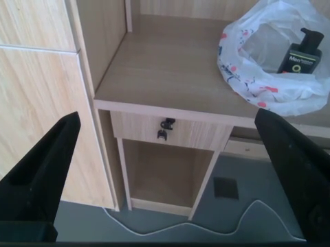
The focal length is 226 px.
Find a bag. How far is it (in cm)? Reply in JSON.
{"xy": [270, 82], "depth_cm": 44.7}
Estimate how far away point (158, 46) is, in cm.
61.6
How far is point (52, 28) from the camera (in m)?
0.38
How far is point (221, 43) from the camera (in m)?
0.54
